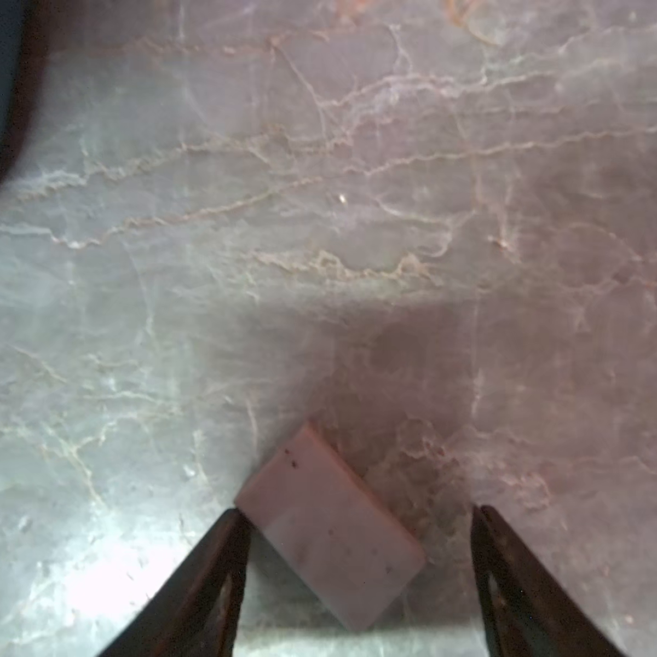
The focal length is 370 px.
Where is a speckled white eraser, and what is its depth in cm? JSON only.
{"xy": [305, 500], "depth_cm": 9.1}
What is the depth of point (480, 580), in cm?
9.1
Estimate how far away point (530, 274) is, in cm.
10.6
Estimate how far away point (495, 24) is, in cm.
10.7
